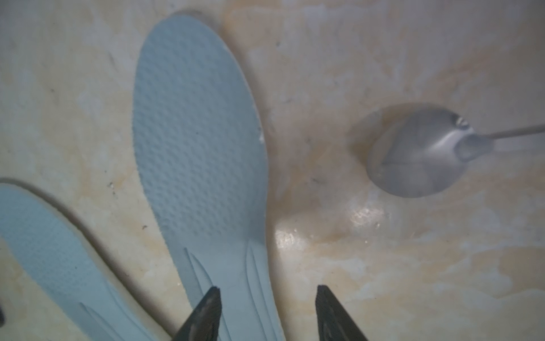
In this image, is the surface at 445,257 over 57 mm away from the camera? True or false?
True
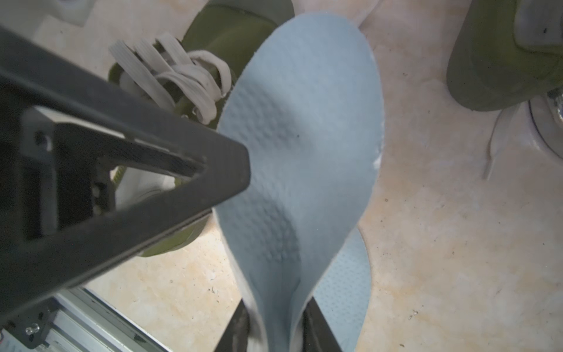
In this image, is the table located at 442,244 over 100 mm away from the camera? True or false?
True
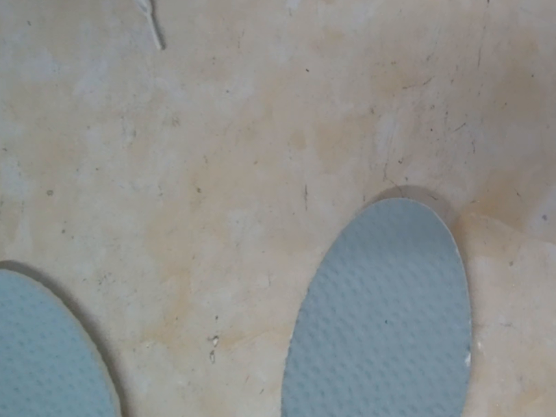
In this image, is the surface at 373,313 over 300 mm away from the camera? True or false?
False
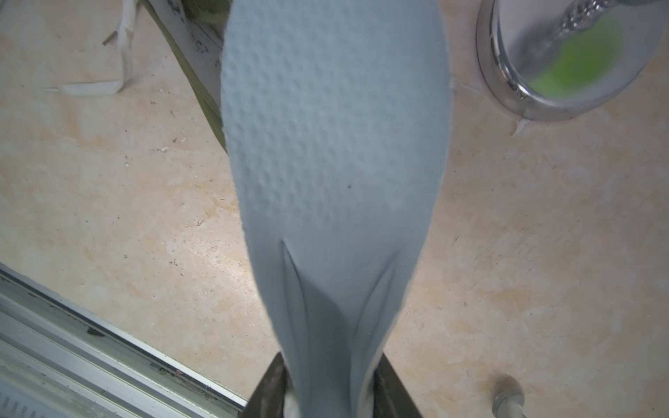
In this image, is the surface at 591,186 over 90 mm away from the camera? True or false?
True
